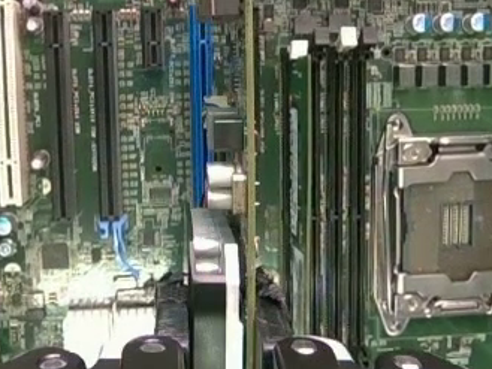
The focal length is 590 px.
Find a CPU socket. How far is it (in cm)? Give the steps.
Location: (453, 196)
Endpoints: (451, 135), (455, 314)
Span in the image = sqrt((455 - 451)^2 + (314 - 135)^2) = 179 px
Real span ≈ 8.3 cm
Depth = focal length * real span / span in the image = 590 * 8.3 / 179 = 27.4 cm
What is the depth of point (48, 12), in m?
0.24
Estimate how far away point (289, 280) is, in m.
0.27
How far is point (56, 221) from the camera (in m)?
0.26
